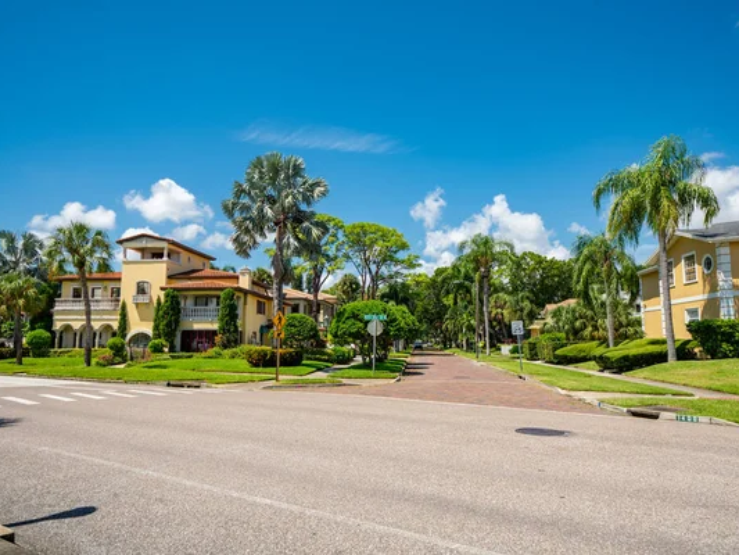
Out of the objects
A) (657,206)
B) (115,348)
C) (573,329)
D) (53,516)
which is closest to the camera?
(53,516)

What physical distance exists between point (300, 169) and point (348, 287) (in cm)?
3525

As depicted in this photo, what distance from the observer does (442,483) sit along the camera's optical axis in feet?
20.0

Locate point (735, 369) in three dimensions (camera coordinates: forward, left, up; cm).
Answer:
(1945, -1417, -357)

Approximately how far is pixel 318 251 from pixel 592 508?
31190 millimetres

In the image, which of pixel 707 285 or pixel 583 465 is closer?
pixel 583 465

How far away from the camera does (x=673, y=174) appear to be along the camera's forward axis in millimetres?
24099

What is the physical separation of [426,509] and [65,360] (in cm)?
4118

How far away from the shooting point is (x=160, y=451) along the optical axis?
7949 mm

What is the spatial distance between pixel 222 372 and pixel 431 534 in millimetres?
24594

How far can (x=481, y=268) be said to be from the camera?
166 feet

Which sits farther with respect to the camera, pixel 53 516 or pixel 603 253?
pixel 603 253

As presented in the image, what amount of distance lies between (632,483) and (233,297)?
36.6 meters

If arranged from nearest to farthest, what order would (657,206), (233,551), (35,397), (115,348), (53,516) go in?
(233,551) < (53,516) < (35,397) < (657,206) < (115,348)

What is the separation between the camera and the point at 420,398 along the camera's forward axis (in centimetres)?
1664

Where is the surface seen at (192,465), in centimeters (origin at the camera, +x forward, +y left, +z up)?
(703, 239, -254)

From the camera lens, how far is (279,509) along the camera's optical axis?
5.15 meters

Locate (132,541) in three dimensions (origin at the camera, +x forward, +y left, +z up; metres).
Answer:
(4.42, 2.00, -2.23)

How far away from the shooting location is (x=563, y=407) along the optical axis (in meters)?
14.0

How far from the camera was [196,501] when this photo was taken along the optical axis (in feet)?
17.9

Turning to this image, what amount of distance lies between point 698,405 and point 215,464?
1246 cm

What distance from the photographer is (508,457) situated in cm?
753

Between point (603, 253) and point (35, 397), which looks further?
point (603, 253)
